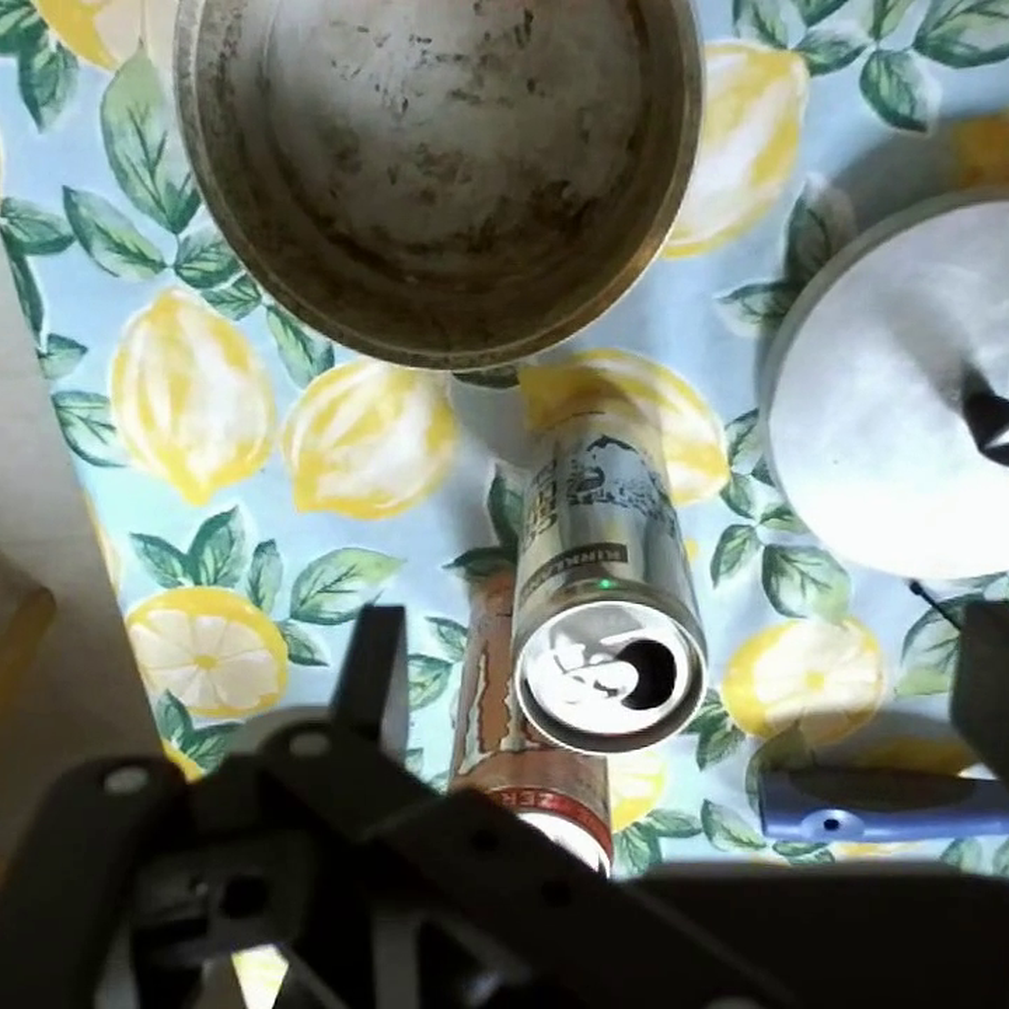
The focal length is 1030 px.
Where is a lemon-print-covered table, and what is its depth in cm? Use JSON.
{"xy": [360, 435], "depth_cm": 42.7}
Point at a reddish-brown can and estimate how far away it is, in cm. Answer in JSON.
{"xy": [489, 736], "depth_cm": 35.0}
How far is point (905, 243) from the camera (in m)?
0.358
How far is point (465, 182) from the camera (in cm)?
37.4
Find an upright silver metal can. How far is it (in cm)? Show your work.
Pixel: (610, 559)
Opposite edges: (515, 584), (690, 576)
Size in pixels = √((690 - 515)² + (584 - 576)²) = 175 px
Actual size ≈ 5.2 cm
Distance = focal length × actual size / size in pixels = 1030 × 5.2 / 175 = 30.6 cm
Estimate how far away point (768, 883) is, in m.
0.095
